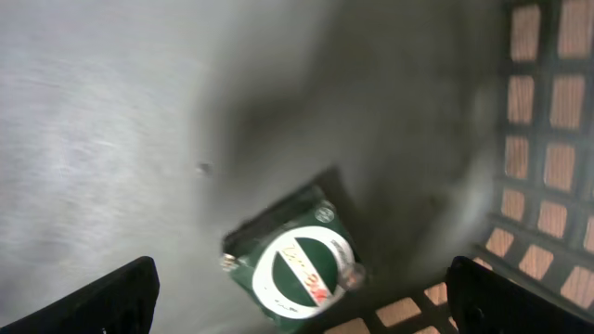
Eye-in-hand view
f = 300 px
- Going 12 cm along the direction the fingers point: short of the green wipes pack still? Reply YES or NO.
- NO.
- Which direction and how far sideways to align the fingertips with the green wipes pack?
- 0.4 cm to the left.
